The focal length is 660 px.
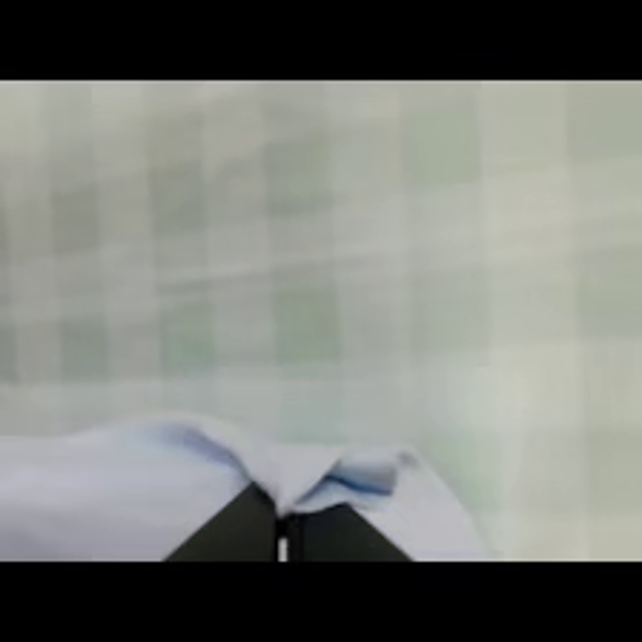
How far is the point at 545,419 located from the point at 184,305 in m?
0.215

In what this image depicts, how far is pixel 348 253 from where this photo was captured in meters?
0.361

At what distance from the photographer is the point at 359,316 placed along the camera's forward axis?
360 millimetres

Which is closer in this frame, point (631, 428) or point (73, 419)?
point (631, 428)

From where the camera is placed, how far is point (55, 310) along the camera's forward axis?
0.442 metres

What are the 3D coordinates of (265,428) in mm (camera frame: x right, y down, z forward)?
(-8, 42, 385)

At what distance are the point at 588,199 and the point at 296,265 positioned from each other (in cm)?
15.1

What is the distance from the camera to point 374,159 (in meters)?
0.353

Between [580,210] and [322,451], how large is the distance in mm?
180

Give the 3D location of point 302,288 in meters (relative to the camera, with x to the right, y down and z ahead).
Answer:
(0.013, -0.039, 0.373)

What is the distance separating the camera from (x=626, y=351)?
30.8 cm

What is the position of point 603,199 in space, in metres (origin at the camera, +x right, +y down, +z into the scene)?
(0.152, -0.074, 0.309)

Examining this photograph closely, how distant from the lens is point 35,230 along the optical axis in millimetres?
444

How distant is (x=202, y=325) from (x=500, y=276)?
0.174m

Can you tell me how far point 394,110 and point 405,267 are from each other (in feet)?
0.274

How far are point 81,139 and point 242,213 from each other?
12.7cm

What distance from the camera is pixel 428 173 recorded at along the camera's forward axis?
34.2cm

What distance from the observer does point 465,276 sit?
33.6 cm

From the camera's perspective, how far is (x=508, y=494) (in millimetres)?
330

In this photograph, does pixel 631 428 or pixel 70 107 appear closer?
pixel 631 428
